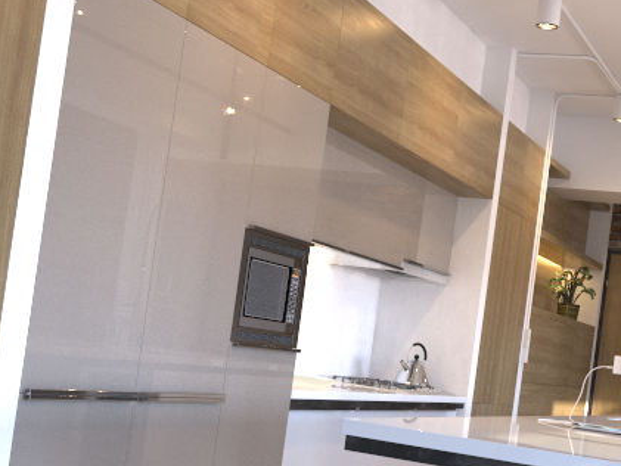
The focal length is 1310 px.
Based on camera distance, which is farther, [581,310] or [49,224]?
[581,310]

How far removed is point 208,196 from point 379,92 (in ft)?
5.14

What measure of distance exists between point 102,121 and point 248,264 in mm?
1096

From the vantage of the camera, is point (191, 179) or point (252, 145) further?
point (252, 145)

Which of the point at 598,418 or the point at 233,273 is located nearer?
the point at 233,273

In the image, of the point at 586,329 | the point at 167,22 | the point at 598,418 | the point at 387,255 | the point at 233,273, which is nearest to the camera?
the point at 167,22

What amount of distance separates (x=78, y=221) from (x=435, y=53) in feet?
11.5

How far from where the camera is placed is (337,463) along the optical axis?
5703 millimetres

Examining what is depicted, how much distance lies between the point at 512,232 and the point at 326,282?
5.14 feet

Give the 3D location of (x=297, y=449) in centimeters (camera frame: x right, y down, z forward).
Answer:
(-5, 88, 527)

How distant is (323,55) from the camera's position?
5.02 metres

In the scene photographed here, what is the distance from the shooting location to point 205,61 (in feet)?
13.6

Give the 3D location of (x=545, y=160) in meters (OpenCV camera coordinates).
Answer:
(1.51, -0.47, 8.49)

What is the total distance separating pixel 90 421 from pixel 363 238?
2.65 m

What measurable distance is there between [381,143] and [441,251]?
59.7 inches

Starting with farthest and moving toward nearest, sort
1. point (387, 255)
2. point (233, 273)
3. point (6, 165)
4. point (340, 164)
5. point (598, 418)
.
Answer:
point (387, 255)
point (340, 164)
point (598, 418)
point (233, 273)
point (6, 165)

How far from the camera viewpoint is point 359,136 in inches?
229

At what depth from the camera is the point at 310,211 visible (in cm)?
504

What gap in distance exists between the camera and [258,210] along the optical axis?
462 cm

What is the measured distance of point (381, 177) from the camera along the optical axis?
20.7 ft

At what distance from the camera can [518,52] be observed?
24.9 ft

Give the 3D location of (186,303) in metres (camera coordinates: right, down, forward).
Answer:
(-0.40, 0.23, 4.19)

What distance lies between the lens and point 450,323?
24.4 feet
